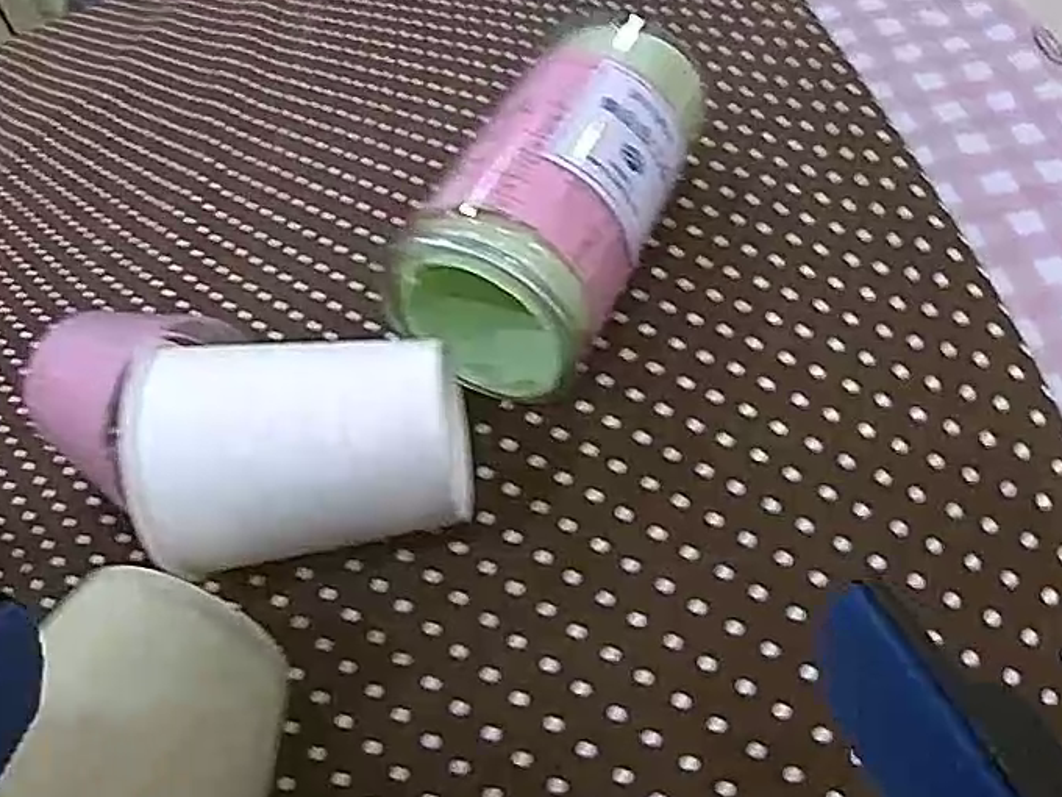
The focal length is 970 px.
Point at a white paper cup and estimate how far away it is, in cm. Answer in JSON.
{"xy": [256, 450], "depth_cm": 25.4}
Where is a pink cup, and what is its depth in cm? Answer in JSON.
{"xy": [83, 360], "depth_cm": 30.0}
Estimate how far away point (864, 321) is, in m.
0.28
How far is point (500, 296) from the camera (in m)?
0.28
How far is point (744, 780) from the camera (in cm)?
20.0
